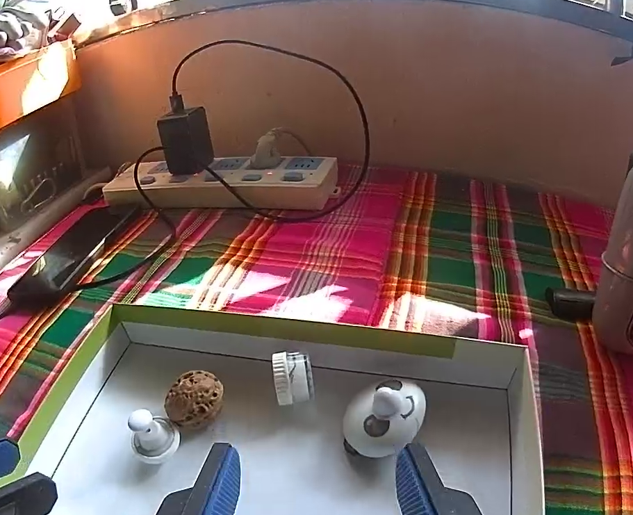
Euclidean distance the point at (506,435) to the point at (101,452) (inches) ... 8.5
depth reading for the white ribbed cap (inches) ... 7.9
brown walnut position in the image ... (194,397)
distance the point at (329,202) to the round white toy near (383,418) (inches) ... 10.2
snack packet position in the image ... not in this picture
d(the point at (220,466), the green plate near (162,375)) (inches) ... not visible
